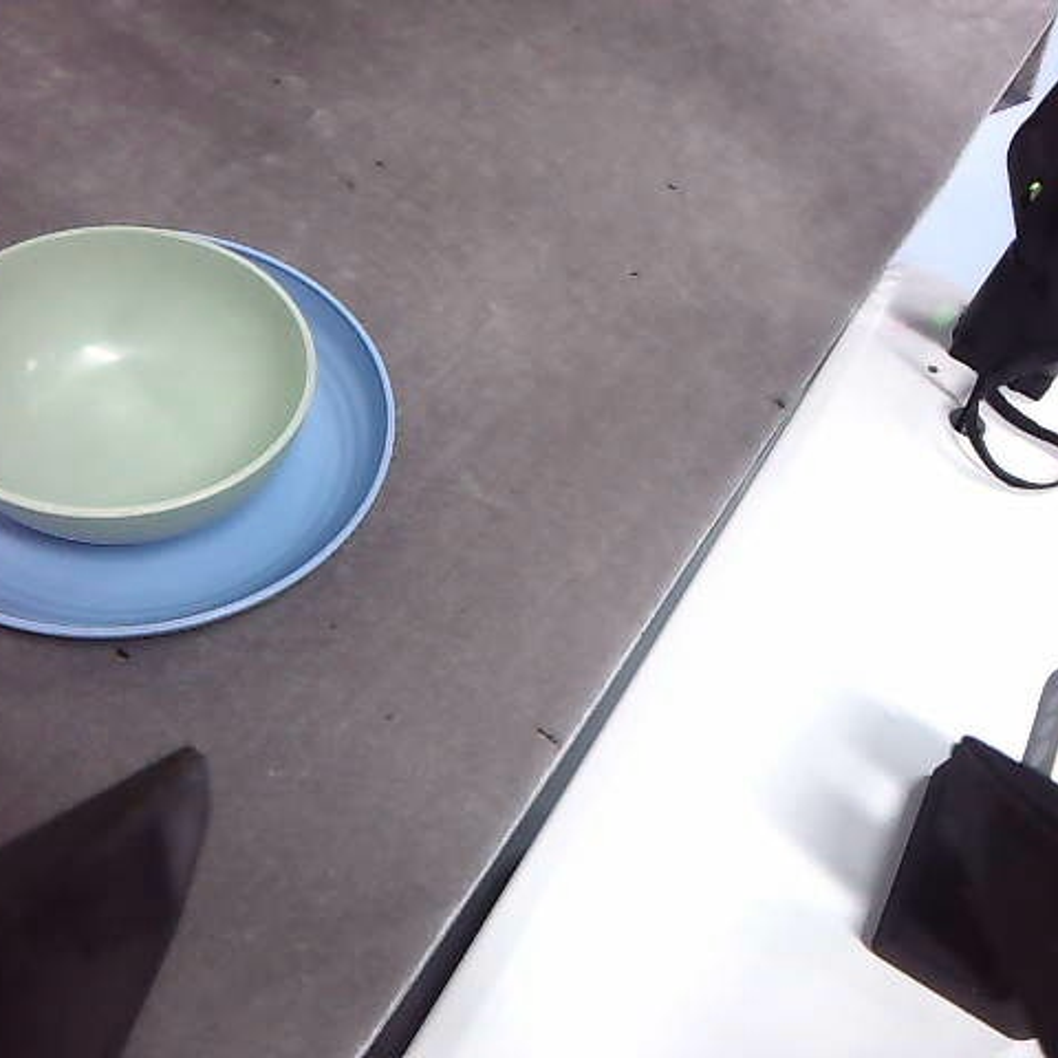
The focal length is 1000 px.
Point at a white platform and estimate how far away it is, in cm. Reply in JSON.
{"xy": [887, 605], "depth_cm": 45.2}
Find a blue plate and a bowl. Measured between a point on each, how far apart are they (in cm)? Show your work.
Blue plate: pixel (9, 574), depth ≈ 37.1 cm
Bowl: pixel (113, 380), depth ≈ 43.0 cm
Gap in the image plane ≈ 8.1 cm
Depth gap = 43.0 − 37.1 = 5.9 cm
Total distance = √(gap in the image plane² + depth gap²) = √(8.1² + 5.9²) = 10.0 cm
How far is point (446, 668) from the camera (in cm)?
38.9
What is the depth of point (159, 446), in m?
0.417
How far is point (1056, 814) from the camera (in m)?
0.098
